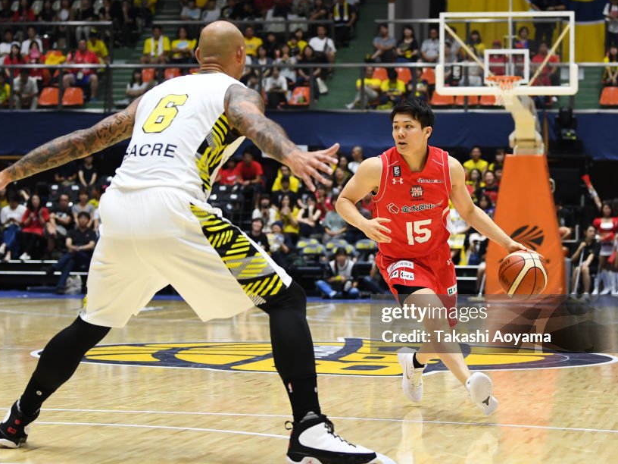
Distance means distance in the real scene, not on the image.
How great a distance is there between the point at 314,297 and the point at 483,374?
40.3 feet

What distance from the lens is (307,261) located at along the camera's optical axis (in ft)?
60.2

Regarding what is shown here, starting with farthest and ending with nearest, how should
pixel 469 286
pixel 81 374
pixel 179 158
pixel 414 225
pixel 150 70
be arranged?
pixel 150 70, pixel 469 286, pixel 81 374, pixel 414 225, pixel 179 158

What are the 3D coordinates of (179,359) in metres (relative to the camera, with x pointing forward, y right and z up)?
(9.08, -1.15, -1.13)

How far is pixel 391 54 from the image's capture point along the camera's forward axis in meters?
20.8

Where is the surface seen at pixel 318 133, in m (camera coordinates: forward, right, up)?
(19.77, 0.18, 1.88)

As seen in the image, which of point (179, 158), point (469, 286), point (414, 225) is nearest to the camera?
point (179, 158)

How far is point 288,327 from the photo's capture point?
15.7 feet

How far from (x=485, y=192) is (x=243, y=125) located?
1359 cm

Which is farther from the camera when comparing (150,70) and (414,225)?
(150,70)

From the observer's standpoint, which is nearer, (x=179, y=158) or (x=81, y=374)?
(x=179, y=158)

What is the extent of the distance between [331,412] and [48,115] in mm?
15328

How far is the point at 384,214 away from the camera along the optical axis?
22.1 ft

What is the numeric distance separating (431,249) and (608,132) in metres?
13.2

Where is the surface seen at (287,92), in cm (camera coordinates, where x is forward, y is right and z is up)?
(2034, -43, 274)

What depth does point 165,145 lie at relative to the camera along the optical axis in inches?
191

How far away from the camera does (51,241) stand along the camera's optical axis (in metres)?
19.6

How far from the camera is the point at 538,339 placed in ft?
36.1

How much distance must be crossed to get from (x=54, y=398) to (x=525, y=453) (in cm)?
323

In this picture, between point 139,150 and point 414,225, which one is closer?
point 139,150

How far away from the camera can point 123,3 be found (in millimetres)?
24190

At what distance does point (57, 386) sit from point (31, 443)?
347mm

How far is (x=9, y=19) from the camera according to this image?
969 inches
